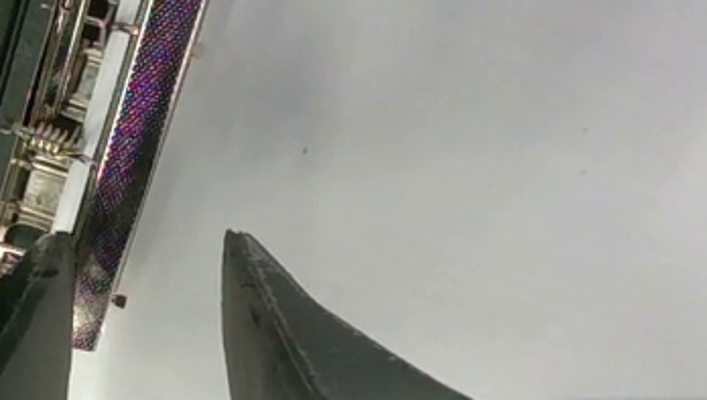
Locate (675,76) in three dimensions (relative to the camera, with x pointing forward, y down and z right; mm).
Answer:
(183, -24, 60)

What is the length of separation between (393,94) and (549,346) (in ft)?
0.210

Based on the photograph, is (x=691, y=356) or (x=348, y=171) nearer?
(x=348, y=171)

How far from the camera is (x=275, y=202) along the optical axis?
7.00 inches

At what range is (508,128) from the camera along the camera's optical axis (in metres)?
0.181

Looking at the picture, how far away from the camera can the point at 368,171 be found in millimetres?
179

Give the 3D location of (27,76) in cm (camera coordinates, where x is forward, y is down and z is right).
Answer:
(16.1, -2.4, -6.3)

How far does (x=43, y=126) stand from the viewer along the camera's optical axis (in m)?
0.163

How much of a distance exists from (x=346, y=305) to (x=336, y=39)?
0.181 ft

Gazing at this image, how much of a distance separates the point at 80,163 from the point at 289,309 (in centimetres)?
7.6

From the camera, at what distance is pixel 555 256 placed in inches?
7.53

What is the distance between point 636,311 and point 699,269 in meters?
0.015

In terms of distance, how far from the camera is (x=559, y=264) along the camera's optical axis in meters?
0.192

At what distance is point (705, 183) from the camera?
0.192 metres

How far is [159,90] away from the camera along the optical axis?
149 millimetres

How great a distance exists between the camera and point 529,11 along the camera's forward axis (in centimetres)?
17.5

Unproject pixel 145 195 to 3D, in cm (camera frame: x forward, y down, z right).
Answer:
(15.6, -0.1, -3.8)

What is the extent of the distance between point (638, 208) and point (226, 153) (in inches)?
3.25

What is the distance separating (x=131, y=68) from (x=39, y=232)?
0.045m
